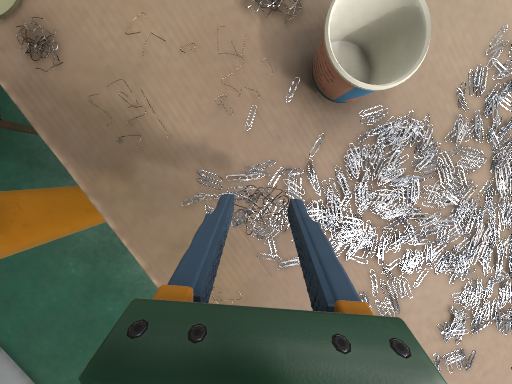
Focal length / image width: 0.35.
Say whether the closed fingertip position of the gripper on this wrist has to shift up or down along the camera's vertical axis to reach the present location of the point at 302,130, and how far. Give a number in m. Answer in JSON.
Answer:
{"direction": "up", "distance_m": 0.088}

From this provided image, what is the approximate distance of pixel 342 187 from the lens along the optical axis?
24.9 centimetres

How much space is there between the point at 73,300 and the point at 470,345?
1.495 meters

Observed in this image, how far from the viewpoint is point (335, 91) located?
0.209 m

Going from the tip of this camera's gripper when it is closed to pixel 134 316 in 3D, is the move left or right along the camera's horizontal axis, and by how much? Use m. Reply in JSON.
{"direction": "left", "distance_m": 0.037}

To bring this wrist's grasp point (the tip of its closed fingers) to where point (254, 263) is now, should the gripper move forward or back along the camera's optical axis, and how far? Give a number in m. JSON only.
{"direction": "forward", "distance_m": 0.087}

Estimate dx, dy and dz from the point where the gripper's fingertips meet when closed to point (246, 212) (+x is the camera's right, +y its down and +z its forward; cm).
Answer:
(-1.3, 0.6, -0.1)

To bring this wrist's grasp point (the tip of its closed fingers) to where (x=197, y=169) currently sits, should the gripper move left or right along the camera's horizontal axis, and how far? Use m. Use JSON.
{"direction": "left", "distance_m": 0.077}

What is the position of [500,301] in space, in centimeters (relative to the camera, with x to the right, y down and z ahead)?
(35.2, 15.7, 27.9)

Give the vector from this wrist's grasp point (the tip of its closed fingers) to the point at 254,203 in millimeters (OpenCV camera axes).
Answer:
(-6, -1, -1)

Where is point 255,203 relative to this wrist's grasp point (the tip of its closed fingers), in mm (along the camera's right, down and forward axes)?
(-5, -2, -2)

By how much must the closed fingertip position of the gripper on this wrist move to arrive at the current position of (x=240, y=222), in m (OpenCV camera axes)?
(-0.025, 0.028, 0.081)

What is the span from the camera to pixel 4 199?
42.2cm

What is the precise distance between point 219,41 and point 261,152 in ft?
0.449

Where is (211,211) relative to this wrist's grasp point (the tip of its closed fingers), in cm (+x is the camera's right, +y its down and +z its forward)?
(-6.0, 1.3, 7.5)

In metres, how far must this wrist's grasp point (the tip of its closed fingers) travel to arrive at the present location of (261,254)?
0.112

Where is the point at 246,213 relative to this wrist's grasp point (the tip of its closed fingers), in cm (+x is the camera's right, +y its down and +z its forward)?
(-1.3, 0.7, -0.1)

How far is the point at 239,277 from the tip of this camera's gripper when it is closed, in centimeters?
13.7

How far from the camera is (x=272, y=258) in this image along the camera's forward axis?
256mm
